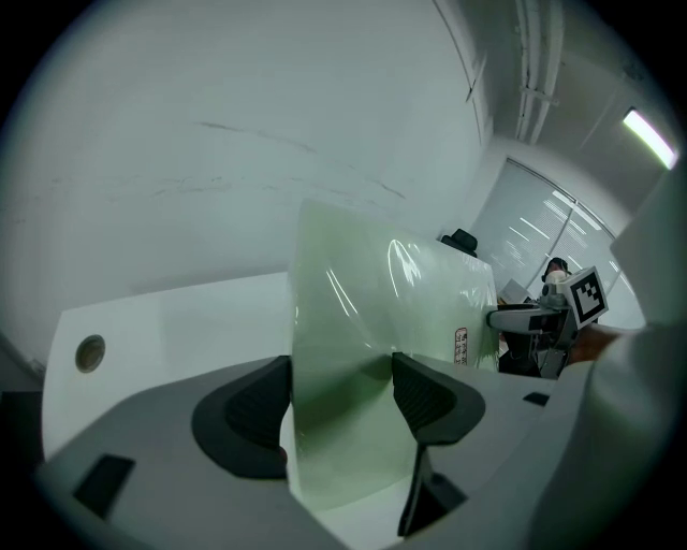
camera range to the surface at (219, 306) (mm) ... 261
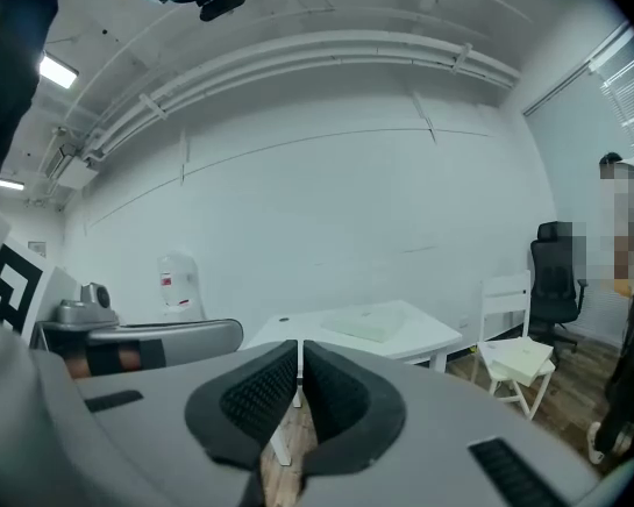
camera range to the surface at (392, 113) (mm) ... 1367
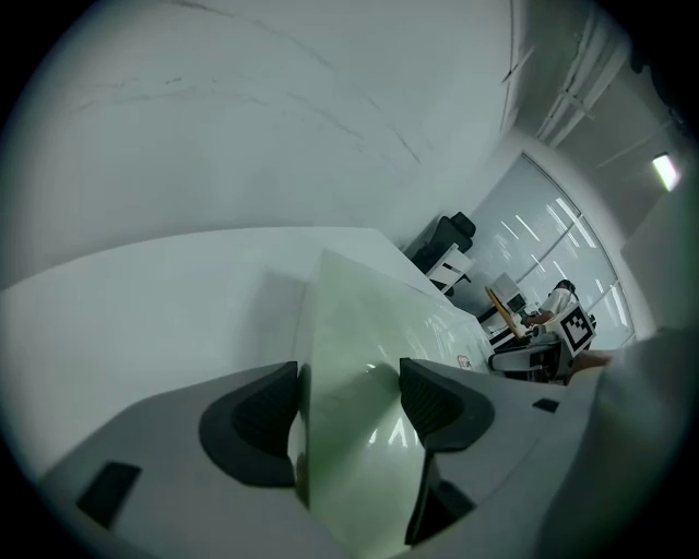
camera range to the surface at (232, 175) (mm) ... 279
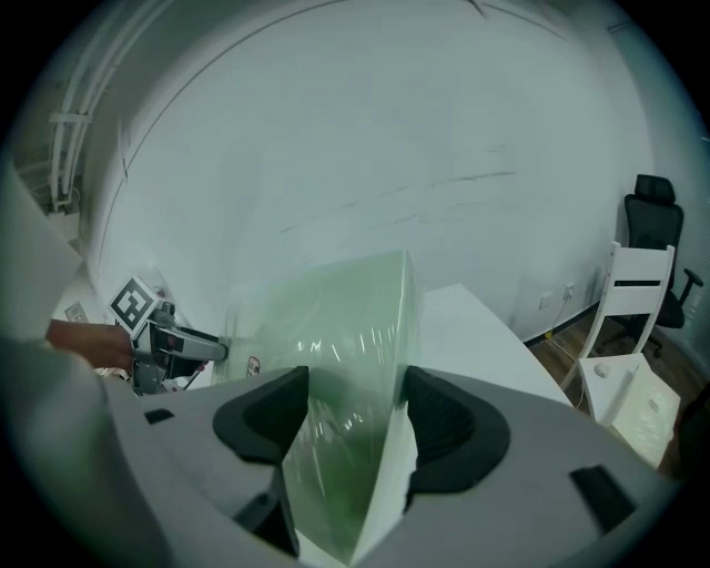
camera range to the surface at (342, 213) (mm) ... 603
